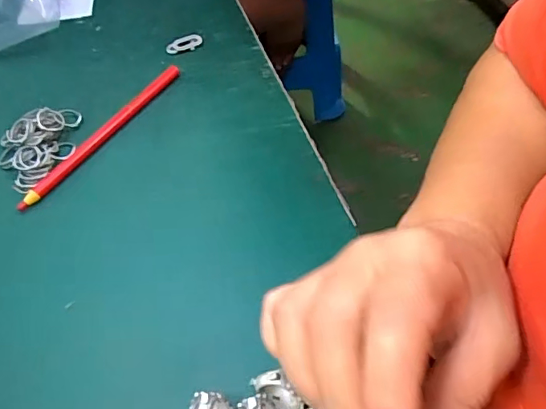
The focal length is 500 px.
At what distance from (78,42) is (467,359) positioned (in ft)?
1.382

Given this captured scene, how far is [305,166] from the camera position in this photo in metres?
0.351

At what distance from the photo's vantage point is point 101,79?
1.398 ft

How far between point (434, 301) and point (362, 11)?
5.104 feet

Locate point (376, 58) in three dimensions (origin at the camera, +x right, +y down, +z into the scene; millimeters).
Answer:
(300, -429, 1455)

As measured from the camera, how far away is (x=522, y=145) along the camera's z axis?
0.277 m

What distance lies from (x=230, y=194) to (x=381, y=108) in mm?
1139

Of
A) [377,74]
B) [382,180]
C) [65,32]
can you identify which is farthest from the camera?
[377,74]

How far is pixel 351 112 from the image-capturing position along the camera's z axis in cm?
138.7

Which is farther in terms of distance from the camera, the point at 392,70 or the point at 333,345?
the point at 392,70

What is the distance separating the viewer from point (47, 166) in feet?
1.135

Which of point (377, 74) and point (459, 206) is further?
point (377, 74)

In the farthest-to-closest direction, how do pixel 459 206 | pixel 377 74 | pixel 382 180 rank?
pixel 377 74 → pixel 382 180 → pixel 459 206

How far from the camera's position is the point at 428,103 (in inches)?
56.68

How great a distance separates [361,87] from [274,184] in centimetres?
113.7

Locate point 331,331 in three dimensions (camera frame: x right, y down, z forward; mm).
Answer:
(20, 45, 180)

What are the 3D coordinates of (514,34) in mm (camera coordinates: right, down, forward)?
(145, -103, 306)

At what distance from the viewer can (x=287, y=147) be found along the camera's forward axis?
363 mm

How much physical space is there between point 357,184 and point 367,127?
264 mm

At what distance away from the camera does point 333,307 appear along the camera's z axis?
0.183m

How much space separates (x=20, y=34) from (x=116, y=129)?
185 mm

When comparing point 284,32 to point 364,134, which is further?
point 364,134

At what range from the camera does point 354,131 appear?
56.75 inches
